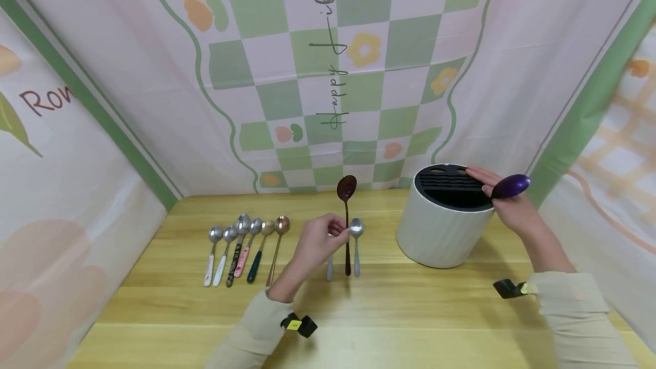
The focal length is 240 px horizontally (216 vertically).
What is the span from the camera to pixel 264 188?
765 mm

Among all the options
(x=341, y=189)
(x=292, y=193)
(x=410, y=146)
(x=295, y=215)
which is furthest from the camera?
(x=292, y=193)

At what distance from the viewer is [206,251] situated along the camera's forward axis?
0.616 metres

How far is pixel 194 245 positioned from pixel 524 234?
2.270 ft

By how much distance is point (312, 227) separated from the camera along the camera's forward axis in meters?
0.408

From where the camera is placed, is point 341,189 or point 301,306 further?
point 301,306

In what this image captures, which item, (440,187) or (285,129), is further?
(285,129)

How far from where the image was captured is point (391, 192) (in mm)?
727

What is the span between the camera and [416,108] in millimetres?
527

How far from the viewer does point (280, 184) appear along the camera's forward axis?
742 millimetres

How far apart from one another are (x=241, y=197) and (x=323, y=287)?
41.4cm

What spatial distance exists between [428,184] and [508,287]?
0.214m

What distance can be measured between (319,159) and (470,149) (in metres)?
0.389

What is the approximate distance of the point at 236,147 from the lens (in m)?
0.611

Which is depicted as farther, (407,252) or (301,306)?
(407,252)

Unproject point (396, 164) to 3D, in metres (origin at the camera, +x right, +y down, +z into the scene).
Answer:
(0.219, -0.061, 0.666)

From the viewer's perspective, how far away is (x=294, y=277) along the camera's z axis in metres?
0.379

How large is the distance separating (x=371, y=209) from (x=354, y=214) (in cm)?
5.3

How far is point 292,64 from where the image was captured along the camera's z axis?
0.463 metres

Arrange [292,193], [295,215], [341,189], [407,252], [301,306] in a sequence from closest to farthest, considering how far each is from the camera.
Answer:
[341,189] < [301,306] < [407,252] < [295,215] < [292,193]

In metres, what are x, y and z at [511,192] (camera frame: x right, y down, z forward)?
(0.310, 0.014, 0.389)

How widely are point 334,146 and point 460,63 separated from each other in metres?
0.314

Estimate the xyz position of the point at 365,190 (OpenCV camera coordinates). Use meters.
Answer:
(0.150, 0.020, 0.733)
